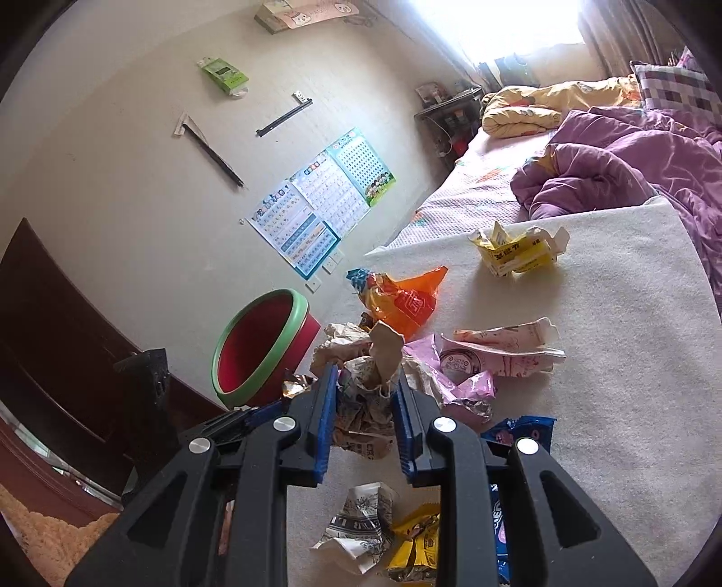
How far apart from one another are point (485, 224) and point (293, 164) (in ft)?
4.433

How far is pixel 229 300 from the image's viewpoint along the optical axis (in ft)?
5.026

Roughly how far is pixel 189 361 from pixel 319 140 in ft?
5.694

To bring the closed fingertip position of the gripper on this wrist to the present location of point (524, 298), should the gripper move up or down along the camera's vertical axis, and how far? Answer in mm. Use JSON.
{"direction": "up", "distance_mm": 42}

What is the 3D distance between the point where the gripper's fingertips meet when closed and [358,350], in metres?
0.015

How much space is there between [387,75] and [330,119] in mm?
1029

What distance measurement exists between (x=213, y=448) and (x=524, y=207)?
1.085 meters

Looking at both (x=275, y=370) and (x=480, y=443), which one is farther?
(x=275, y=370)

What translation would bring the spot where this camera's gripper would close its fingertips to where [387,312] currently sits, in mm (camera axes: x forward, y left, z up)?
(202, -29, 26)

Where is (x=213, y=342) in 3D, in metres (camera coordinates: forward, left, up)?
(1.494, 0.893, -0.238)

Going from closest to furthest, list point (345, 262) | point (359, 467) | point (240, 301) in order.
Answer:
point (359, 467)
point (240, 301)
point (345, 262)

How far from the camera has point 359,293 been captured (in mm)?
374

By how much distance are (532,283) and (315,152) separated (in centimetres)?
190.0

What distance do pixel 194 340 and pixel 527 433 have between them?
1.686 m

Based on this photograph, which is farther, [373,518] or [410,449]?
[373,518]

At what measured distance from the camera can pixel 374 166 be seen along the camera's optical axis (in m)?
2.083

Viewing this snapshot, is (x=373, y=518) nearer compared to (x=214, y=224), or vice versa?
(x=373, y=518)

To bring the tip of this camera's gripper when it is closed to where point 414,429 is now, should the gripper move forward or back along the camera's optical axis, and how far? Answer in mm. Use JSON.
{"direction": "back", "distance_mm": 53}

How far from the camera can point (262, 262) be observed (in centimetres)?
163.8

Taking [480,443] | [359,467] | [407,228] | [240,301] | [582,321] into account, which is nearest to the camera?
[480,443]

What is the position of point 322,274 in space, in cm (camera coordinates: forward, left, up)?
(190.5, 27.2, 19.8)

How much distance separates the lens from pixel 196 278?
139.9cm

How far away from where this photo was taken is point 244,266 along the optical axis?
5.155 ft

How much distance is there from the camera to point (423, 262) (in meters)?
0.412

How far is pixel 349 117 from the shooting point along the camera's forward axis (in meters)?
1.889

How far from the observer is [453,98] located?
2.039 m

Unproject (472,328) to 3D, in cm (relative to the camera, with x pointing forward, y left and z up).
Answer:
(28.1, -11.8, -2.7)
